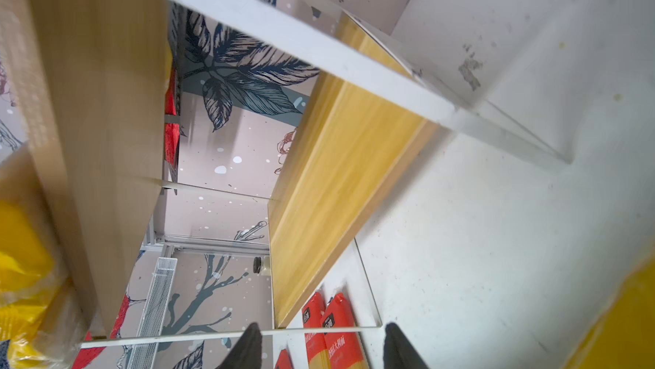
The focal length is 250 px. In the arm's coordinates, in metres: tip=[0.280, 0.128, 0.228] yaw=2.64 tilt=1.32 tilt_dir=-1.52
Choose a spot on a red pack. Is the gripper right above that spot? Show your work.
Red pack: pixel (342, 343)
Where the gripper would land: (585, 333)
Error right in the image ≈ -0.300 m
Error up in the image ≈ -0.007 m
Image right, in the arm's axes = (cos(yaw), sin(yaw)) = (cos(2.64), sin(2.64)) = (-0.877, 0.481)
Image up, in the arm's axes = (-sin(yaw), cos(yaw)) = (-0.481, -0.877)
Move = error right * image right + error up * image up = -0.300 * (-0.877, 0.481) + (-0.007) * (-0.481, -0.877) = (0.266, -0.138) m
Goal = tip + move = (0.280, 0.128) + (0.266, -0.138) = (0.546, -0.010) m
Distance to move = sqrt(0.266^2 + (-0.138)^2) = 0.300 m
Lined up (within 0.02 m)? 0.300 >= 0.02, so no
